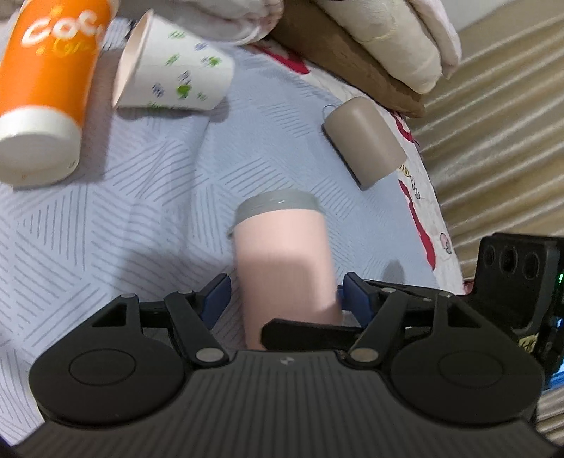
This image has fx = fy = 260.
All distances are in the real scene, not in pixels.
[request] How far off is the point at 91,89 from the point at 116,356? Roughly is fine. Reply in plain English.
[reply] The Euclidean distance from the point at 116,356 to the point at 91,89 measures 8 inches.
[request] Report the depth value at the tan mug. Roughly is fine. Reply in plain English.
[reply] The z-distance from the camera to the tan mug is 12 inches.
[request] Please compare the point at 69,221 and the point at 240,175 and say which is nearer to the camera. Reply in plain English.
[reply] In the comparison between the point at 69,221 and the point at 240,175, the closer to the camera is the point at 69,221.
